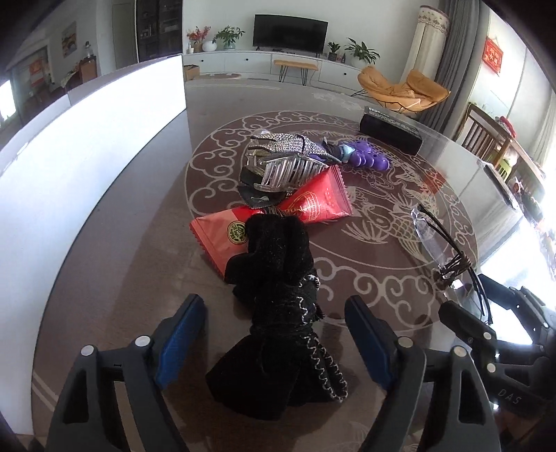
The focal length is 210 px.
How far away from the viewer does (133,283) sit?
0.378ft

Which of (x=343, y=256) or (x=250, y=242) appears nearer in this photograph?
(x=250, y=242)

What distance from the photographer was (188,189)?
0.542 feet

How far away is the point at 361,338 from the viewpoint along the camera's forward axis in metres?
0.085

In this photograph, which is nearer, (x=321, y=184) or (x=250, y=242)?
(x=250, y=242)

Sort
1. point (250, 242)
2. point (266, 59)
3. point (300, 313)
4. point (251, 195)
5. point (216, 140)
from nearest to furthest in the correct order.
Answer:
point (300, 313) < point (250, 242) < point (251, 195) < point (216, 140) < point (266, 59)

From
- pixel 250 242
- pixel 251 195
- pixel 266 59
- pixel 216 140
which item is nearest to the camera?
pixel 250 242

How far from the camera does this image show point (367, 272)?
0.446ft

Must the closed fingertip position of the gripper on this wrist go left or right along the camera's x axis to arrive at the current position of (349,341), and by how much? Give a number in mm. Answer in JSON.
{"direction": "right", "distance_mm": 44}

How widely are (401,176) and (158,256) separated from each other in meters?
0.259

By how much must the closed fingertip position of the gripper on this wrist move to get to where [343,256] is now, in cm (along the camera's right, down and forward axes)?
(4.8, -2.4, 1.1)

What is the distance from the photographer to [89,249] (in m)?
0.123

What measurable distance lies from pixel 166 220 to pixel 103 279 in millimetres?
65

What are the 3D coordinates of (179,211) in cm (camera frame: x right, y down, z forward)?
(-7.1, -2.3, 15.1)

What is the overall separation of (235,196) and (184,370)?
127 mm

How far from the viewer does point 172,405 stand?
0.079 m

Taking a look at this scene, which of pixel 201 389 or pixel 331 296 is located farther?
pixel 331 296

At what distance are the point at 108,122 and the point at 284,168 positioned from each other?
180 millimetres

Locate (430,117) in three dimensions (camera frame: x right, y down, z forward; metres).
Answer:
(1.805, -1.424, 1.649)

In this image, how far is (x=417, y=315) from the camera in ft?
0.391

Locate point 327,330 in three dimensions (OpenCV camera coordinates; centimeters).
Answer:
(3.1, 5.1, 11.2)

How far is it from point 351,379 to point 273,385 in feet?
0.185

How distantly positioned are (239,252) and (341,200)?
8.9cm

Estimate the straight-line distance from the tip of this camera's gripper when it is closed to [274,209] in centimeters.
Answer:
5.4

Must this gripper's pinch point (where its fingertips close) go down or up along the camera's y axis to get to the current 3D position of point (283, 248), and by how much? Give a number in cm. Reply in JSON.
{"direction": "up", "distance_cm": 3.2}

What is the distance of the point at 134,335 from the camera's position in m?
0.097

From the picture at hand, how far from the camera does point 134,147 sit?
7.58 inches
